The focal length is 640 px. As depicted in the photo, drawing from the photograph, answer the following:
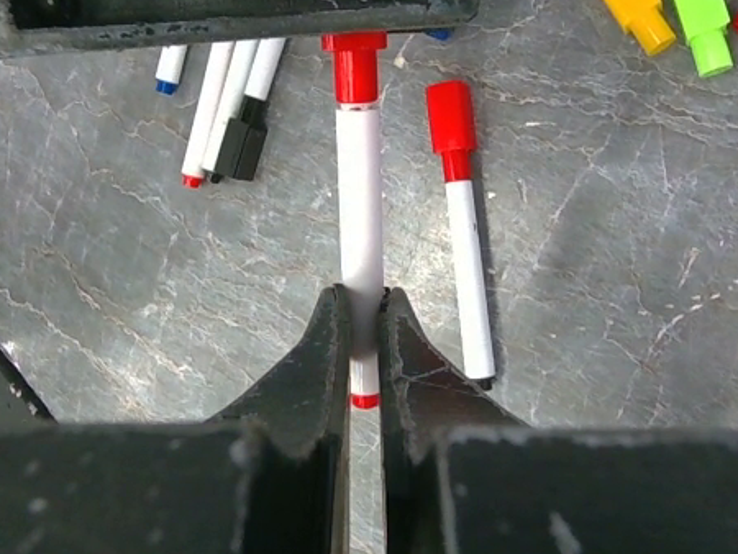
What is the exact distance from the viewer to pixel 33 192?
1.059 ft

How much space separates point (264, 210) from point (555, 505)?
0.236 meters

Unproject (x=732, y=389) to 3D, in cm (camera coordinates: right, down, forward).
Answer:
(10.7, 3.3, 18.9)

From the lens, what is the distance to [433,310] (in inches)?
9.05

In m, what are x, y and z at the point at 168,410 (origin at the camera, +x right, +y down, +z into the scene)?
(-0.089, 0.059, 0.289)

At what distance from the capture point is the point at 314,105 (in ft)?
0.810

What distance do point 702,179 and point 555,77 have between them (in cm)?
5.6

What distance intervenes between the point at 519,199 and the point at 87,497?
0.195 metres

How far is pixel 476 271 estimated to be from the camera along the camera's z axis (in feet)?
0.703

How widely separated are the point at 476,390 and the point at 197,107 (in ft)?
0.687

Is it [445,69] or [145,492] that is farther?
[445,69]

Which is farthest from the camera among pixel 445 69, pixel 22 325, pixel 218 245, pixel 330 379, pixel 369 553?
pixel 22 325

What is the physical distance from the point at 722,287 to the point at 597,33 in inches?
3.45

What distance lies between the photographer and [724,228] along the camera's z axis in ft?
0.614

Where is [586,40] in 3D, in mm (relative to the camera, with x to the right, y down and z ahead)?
(70, -76, 200)

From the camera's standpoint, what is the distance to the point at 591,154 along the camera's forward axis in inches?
7.97

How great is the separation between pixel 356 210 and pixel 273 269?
12.9 centimetres

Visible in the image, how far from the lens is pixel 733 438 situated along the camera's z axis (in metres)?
0.035

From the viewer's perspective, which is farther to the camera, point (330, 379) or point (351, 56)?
point (351, 56)

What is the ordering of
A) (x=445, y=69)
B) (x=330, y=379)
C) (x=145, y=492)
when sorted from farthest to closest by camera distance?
1. (x=445, y=69)
2. (x=330, y=379)
3. (x=145, y=492)

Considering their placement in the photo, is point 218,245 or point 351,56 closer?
point 351,56

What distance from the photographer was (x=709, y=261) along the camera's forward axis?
190mm

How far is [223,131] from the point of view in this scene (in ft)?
0.833
